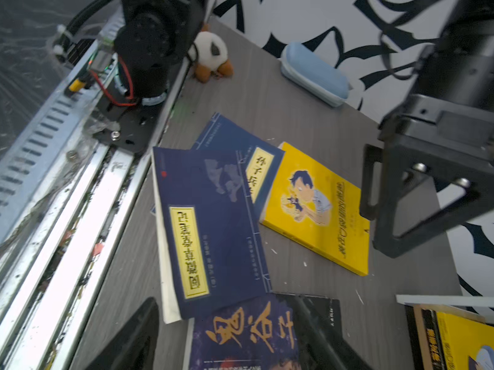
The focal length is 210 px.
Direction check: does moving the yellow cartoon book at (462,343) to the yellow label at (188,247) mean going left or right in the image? left
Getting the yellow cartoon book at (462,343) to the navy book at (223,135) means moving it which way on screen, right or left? left
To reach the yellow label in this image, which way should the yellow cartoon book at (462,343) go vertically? up
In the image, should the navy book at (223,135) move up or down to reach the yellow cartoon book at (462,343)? down
